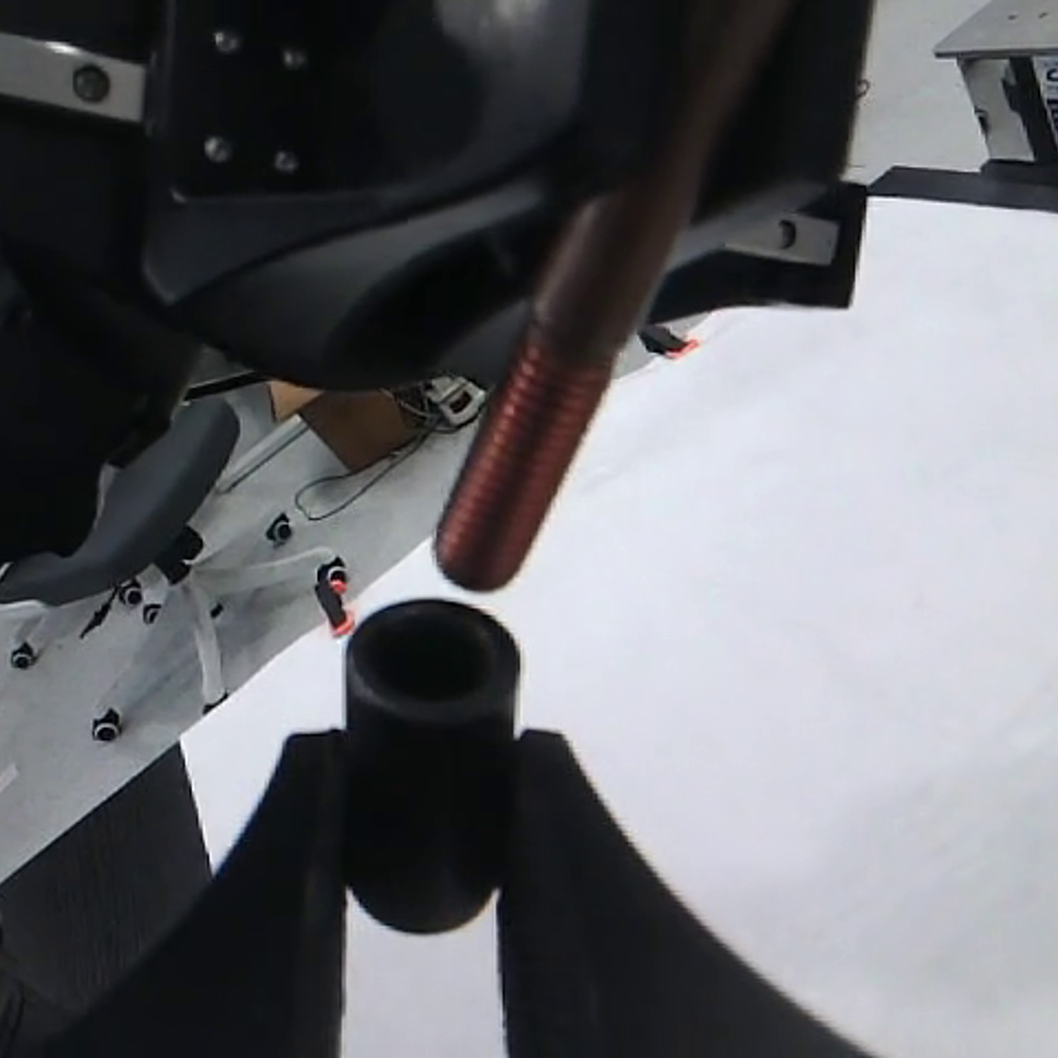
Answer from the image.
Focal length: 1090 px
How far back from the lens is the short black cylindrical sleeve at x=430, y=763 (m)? about 0.100 m
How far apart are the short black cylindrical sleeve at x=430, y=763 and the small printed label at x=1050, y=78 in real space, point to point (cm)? about 75.0 cm
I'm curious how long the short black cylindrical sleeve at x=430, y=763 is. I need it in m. about 0.033 m
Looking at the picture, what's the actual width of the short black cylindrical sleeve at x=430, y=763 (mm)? about 16 mm
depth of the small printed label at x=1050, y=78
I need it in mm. about 679 mm
